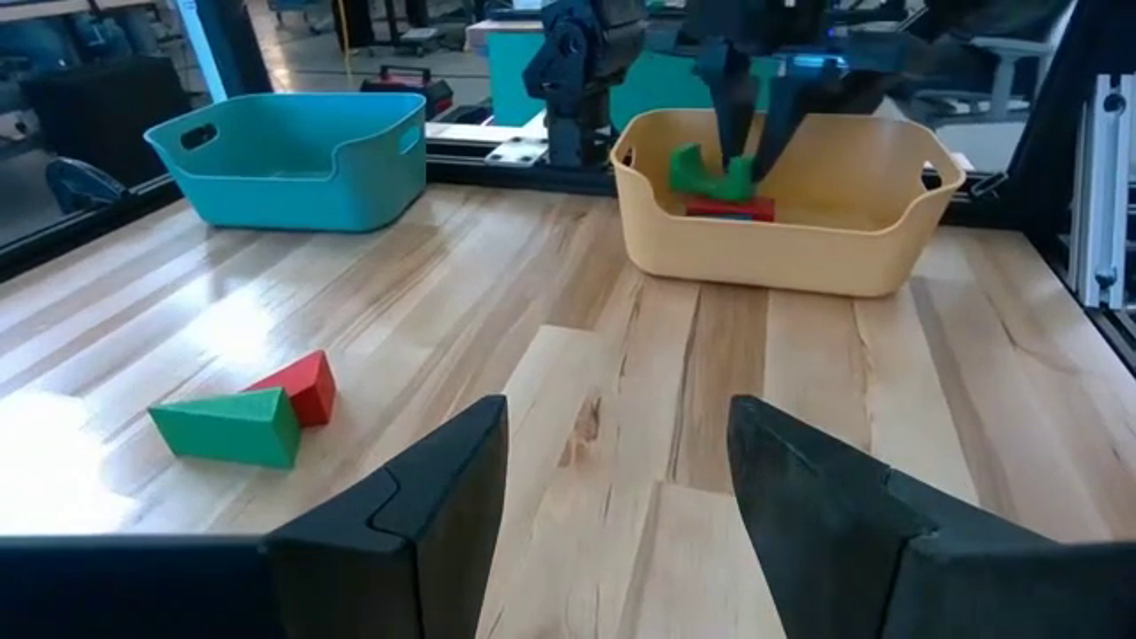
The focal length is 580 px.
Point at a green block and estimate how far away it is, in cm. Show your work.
Location: (238, 428)
Edge pixels: (158, 428), (299, 428)
Span in pixels = 299 - 158 = 141 px
True span ≈ 6.3 cm
Distance = focal length * true span / span in pixels = 580 * 6.3 / 141 = 25.9 cm
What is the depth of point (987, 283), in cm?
37.5
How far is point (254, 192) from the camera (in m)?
0.456
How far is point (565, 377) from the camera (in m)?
0.312
